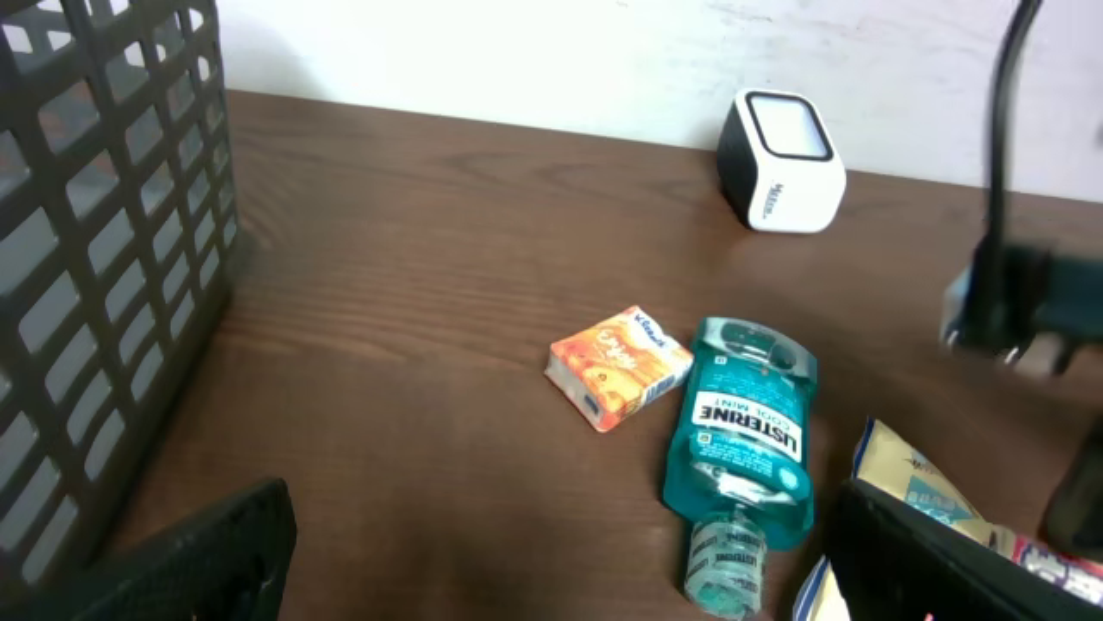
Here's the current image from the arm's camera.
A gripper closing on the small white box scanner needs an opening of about 11.2 centimetres.
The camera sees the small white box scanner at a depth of 47.0 centimetres.
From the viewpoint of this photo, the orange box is 31.5 centimetres away.
